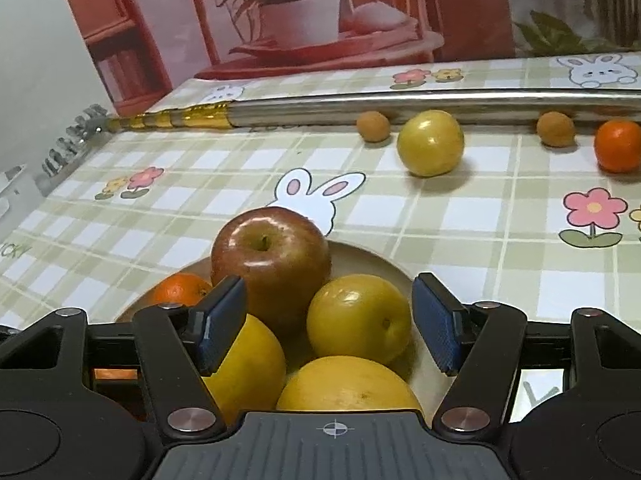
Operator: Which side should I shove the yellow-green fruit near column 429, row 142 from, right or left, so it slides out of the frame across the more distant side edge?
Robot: right
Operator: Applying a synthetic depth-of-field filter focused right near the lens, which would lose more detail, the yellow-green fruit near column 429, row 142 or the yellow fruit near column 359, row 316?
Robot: the yellow-green fruit
